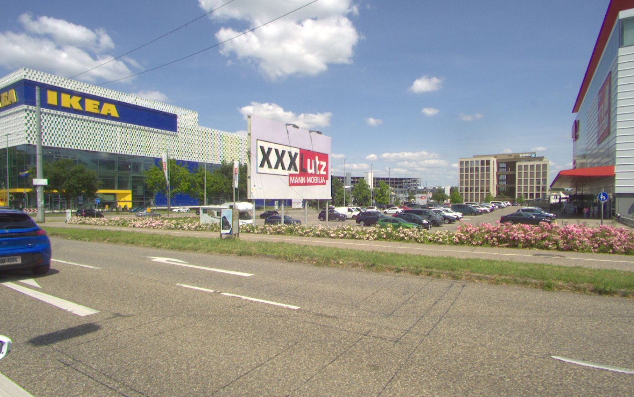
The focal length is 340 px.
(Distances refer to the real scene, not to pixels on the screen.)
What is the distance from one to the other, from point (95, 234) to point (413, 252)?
47.6 feet

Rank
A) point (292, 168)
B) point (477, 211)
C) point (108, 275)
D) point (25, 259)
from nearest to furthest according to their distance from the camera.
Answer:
1. point (25, 259)
2. point (108, 275)
3. point (292, 168)
4. point (477, 211)

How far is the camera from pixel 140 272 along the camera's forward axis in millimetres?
7849

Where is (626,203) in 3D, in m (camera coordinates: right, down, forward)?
(37.82, 0.59, 42.15)

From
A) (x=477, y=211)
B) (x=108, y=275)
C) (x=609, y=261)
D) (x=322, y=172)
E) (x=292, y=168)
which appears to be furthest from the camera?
(x=477, y=211)

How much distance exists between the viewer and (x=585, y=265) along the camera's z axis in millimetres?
8001

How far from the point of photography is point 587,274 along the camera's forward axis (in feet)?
22.6

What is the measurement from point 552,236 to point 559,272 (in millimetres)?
4415

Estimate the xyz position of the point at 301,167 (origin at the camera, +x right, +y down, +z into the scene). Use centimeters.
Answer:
(-99, -185, 2141)

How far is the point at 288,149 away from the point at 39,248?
1454cm

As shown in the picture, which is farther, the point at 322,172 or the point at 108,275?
the point at 322,172

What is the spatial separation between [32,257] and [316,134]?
1777 cm

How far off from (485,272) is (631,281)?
2.36 metres

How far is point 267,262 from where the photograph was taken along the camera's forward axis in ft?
30.4

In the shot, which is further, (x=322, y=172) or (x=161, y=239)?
(x=322, y=172)

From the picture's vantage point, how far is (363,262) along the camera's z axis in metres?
8.59

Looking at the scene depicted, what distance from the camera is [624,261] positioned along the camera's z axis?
28.5ft

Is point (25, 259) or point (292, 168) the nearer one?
point (25, 259)

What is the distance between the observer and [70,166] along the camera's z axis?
7530cm

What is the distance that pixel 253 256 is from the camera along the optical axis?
10347 mm

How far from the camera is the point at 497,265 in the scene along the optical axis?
25.3ft

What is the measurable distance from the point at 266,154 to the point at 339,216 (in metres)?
33.6

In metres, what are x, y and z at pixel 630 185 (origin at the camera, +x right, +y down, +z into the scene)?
(37.95, -1.48, 41.83)
